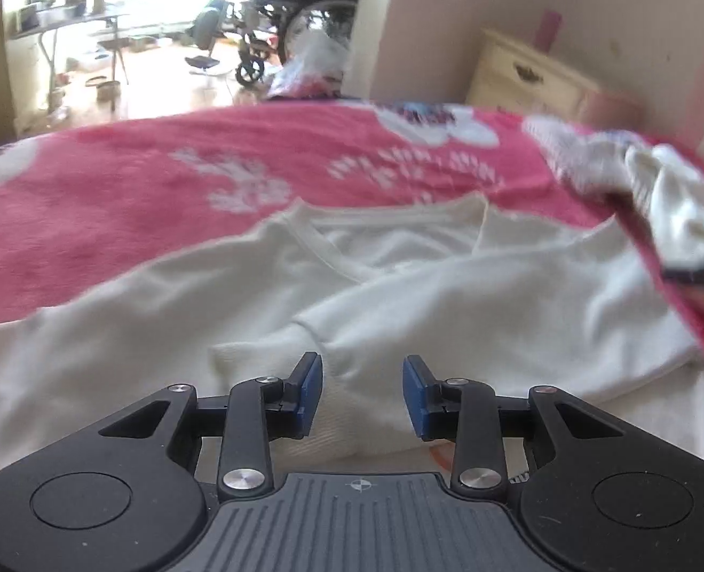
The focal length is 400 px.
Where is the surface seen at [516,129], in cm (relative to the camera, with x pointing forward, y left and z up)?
(57.4, -26.6, 25.2)

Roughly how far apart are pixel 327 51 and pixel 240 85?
0.529 m

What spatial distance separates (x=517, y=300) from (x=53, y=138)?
1.684 ft

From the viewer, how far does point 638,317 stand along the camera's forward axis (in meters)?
0.316

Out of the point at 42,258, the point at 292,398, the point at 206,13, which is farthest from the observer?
the point at 206,13

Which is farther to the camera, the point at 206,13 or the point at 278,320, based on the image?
the point at 206,13

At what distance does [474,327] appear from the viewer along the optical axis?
253 mm

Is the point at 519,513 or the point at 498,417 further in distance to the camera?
the point at 498,417

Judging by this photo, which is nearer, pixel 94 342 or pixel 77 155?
pixel 94 342

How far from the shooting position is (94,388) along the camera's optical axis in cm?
18.1

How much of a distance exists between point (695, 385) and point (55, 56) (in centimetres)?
247.9

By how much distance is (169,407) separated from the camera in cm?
8.2

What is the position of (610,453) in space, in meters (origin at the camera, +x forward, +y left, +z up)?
(0.060, -0.050, -0.033)

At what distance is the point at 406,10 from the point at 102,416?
61.12 inches

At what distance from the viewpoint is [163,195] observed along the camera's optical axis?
31.5 cm

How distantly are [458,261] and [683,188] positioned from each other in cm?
43.9

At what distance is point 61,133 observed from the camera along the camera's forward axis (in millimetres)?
354

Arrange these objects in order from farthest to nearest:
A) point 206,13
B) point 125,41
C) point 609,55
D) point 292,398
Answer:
1. point 125,41
2. point 206,13
3. point 609,55
4. point 292,398

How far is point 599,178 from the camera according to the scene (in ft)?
1.463

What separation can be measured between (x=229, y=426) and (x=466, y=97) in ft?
5.707

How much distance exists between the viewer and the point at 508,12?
124.3cm

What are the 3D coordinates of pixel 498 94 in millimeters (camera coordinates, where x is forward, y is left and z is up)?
(1289, -541, 707)

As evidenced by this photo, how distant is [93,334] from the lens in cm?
19.9
